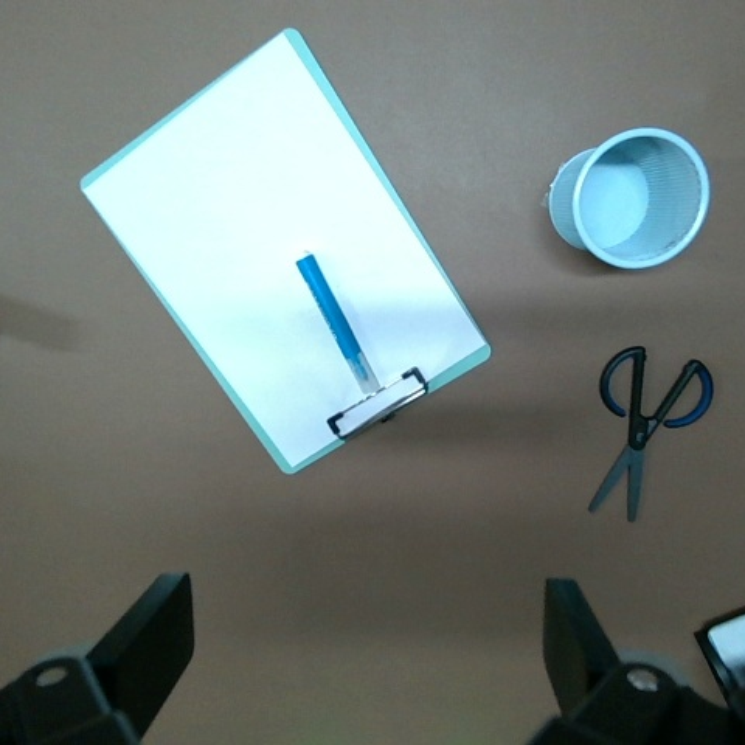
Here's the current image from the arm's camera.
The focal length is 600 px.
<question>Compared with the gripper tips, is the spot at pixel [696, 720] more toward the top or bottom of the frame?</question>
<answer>The spot at pixel [696, 720] is nearer the bottom of the frame than the gripper tips.</answer>
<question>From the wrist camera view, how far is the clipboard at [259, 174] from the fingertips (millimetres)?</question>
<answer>approx 413 millimetres</answer>
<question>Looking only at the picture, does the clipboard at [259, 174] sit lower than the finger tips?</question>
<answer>No.</answer>
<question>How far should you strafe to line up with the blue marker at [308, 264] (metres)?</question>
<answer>Should be 0.073 metres left.</answer>
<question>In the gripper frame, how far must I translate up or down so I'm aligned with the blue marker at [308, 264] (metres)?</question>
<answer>It's 0.112 metres up.</answer>
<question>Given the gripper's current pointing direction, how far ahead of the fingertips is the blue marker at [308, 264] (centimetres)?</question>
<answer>About 34.7 centimetres along the axis.</answer>
